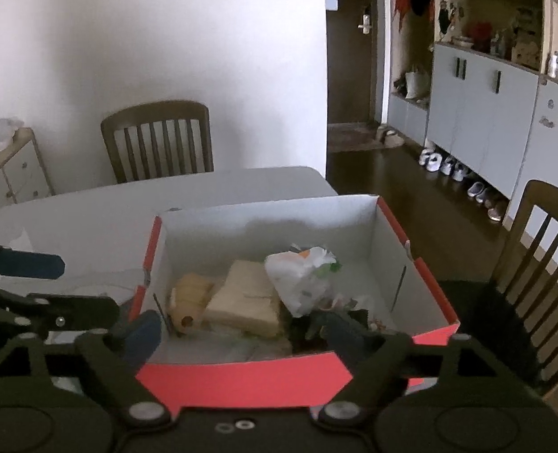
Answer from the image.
If I'm looking through this camera, how far away is pixel (155, 68)? [cm] Just the number.
112.1
Camera distance of the tabletop at pixel (208, 187)? [cm] Just the number.
65.1
camera to the yellowish roll at pixel (190, 294) longer than camera to the cluttered low sideboard at pixel (7, 165)? Answer yes or no.
no
Tell me how far it is between the yellowish roll at pixel (190, 294) and the box at pixel (243, 379). [cm] Just the number.
14.7
Relative to the camera, is the box at pixel (243, 379) nearer than the chair at pixel (160, 138)? Answer yes or no.
yes
Depth of the block at pixel (248, 299) from the viewer? [cm] Just the number.
34.5
Find the depth of pixel (331, 27). [cm] Just the number.
254.3
